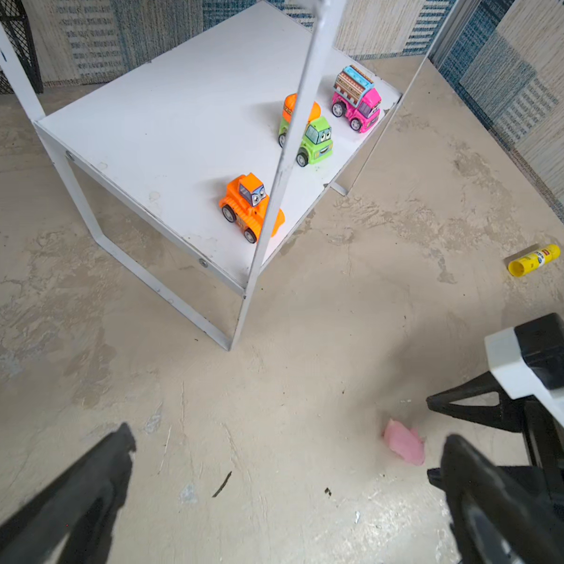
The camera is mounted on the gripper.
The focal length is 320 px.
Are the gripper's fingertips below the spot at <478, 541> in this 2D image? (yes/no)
No.
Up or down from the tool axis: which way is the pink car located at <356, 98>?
In the gripper's own frame, pointing straight at the pink car located at <356, 98> requires the gripper to move up.
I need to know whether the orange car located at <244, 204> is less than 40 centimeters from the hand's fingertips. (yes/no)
yes
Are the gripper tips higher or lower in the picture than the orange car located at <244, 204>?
The gripper tips are lower in the picture.
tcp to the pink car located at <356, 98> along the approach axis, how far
Roughly 26.5 centimeters.
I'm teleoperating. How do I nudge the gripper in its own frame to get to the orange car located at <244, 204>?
It's 2.7 centimeters to the left, 2.9 centimeters up and 15.4 centimeters forward.
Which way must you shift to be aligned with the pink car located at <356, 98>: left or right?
Right, I think.
